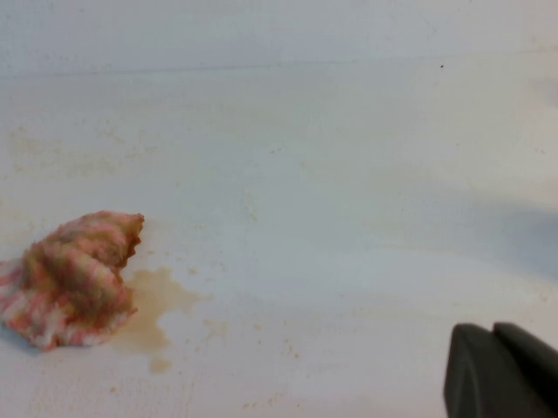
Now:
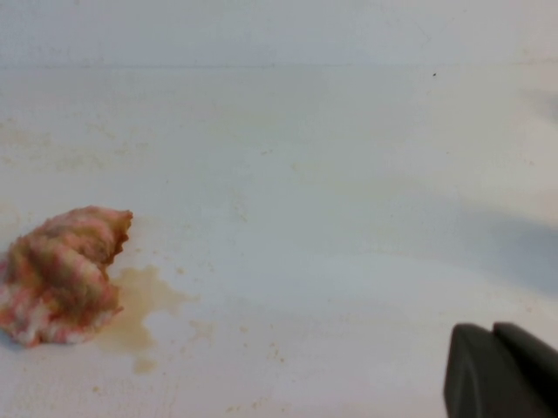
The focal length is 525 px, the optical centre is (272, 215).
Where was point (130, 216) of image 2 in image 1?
[141, 219]
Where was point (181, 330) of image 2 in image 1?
[195, 329]
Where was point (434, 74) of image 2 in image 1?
[441, 66]
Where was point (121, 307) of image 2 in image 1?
[135, 309]
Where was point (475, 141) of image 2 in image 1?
[484, 131]
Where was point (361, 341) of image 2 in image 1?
[374, 335]
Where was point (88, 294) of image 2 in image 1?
[103, 297]
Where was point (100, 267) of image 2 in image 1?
[114, 270]
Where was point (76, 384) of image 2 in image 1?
[93, 385]
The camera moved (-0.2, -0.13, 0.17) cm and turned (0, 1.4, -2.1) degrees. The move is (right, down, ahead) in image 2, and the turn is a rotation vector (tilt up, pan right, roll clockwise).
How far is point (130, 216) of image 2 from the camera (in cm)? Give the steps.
In image 1: (141, 219)
Lens distortion: small
Corrected for the turn = (141, 219) rotated by (0, -1.4, 2.1) degrees = (127, 214)
Parallax in x = 127 - 130 = -3 px, too small to triangulate
Depth by eye ≈ 34.6 cm
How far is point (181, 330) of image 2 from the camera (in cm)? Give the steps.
In image 1: (195, 329)
Lens distortion: small
Corrected for the turn = (195, 329) rotated by (0, -1.4, 2.1) degrees = (178, 326)
Parallax in y = 326 - 330 = -4 px, too small to triangulate
Depth by eye ≈ 29.0 cm
